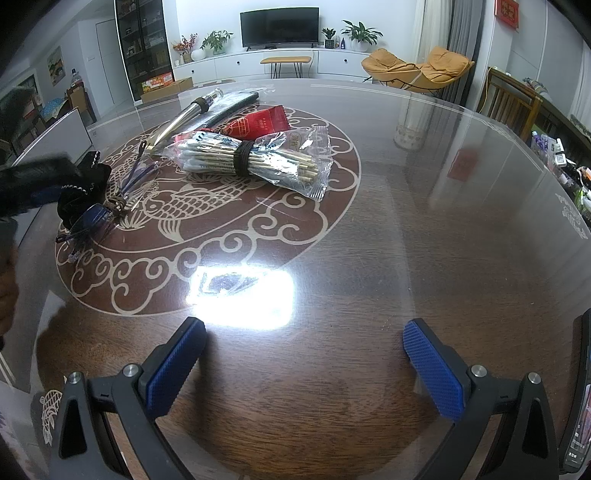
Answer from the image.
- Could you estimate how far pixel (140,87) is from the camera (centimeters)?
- 239.7cm
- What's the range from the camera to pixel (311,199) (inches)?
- 6.8in
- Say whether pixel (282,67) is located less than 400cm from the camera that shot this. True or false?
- true
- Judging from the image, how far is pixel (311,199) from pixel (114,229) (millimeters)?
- 175mm
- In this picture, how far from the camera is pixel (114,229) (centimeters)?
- 16.4cm
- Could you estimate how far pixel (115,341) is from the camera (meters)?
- 0.104m
